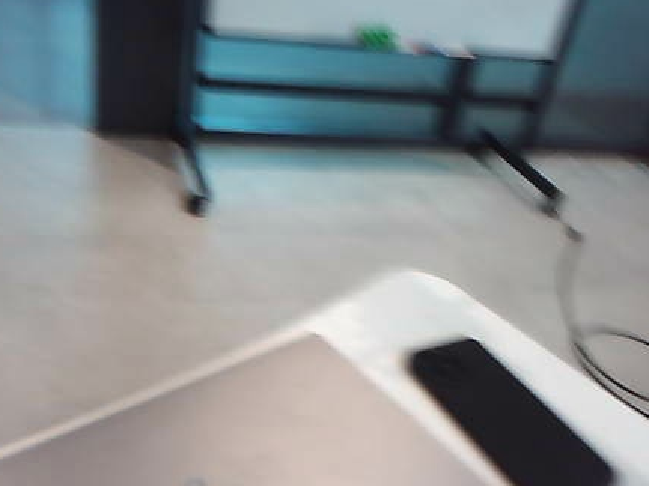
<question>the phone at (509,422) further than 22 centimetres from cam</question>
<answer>Yes.</answer>
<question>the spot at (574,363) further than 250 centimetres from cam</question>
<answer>No.</answer>
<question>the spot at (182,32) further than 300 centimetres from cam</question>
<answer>No.</answer>
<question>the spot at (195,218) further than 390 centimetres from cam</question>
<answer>No.</answer>
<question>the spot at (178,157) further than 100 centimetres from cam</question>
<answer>Yes.</answer>
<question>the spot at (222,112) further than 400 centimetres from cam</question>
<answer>No.</answer>
